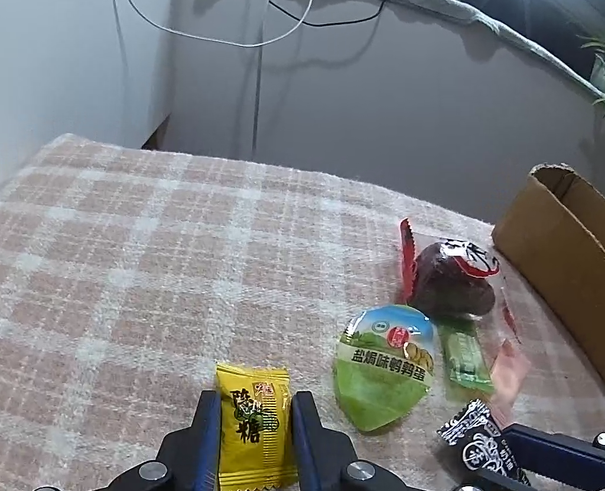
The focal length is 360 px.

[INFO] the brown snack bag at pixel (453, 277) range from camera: 160 mm
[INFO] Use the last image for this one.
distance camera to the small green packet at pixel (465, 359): 151 mm
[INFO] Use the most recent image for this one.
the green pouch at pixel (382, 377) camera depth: 126 mm
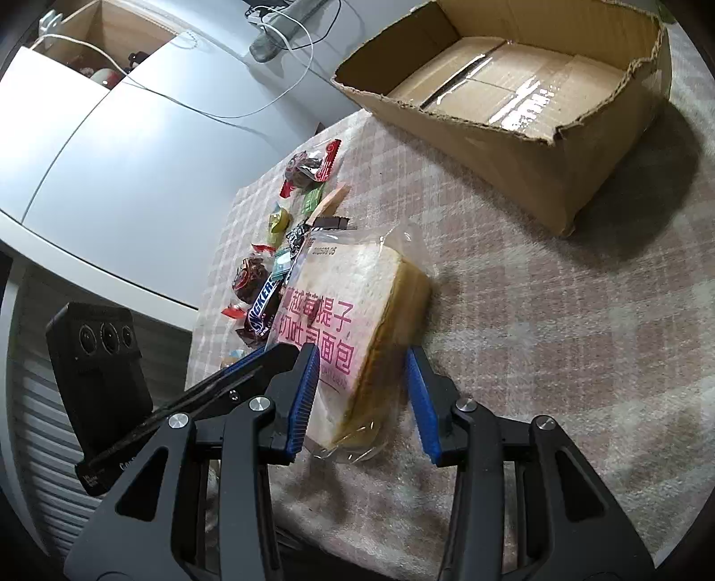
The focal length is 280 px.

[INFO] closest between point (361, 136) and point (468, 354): point (468, 354)
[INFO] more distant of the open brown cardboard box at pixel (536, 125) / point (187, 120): point (187, 120)
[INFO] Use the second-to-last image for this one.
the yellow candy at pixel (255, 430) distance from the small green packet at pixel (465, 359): 103 mm
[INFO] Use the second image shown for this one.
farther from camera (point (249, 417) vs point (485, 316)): point (485, 316)
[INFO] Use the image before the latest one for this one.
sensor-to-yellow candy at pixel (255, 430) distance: 105 mm
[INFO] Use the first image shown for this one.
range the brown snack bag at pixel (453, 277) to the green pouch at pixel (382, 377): 63 mm
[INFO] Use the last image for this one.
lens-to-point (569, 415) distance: 75 mm
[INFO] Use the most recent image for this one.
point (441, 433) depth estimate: 69 mm
